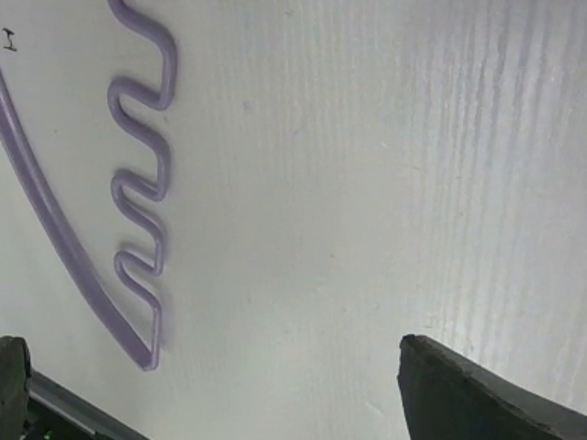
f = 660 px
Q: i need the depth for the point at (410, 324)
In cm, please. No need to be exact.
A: 24 cm
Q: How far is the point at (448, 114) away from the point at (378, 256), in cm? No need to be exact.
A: 6 cm
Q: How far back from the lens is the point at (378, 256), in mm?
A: 233 mm
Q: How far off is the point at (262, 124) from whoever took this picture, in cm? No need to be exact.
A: 23 cm
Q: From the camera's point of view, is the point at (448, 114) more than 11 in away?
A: No
